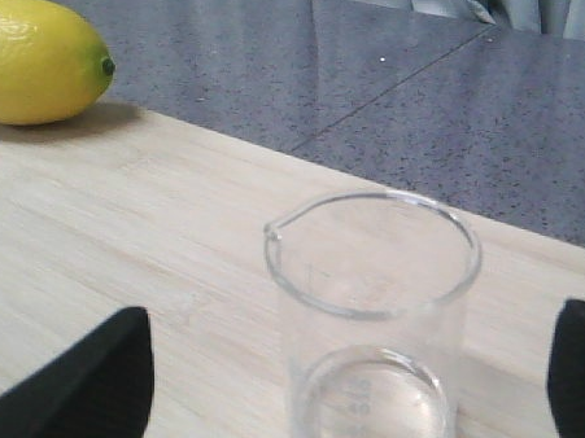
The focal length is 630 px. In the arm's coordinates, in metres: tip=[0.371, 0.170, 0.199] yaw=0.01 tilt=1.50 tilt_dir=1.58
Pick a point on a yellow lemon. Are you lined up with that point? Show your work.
Yellow lemon: at (22, 60)
Going straight down, the gripper lands: below the image
Error right in the image ≈ -0.153 m
Error up in the image ≈ 0.198 m
Image right, in the arm's axes = (cos(yaw), sin(yaw)) = (cos(0.01), sin(0.01)) = (1.000, 0.010)
Image up, in the arm's axes = (-sin(yaw), cos(yaw)) = (-0.010, 1.000)
Move = error right × image right + error up × image up = -0.153 × (1.000, 0.010) + 0.198 × (-0.010, 1.000) = (-0.155, 0.196) m
New position = tip + move = (0.371, 0.170) + (-0.155, 0.196) = (0.216, 0.366) m
Length of the move = √((-0.155)² + 0.196²) = 0.250 m
Lined up (within 0.02 m)? 0.250 ≥ 0.02, so no
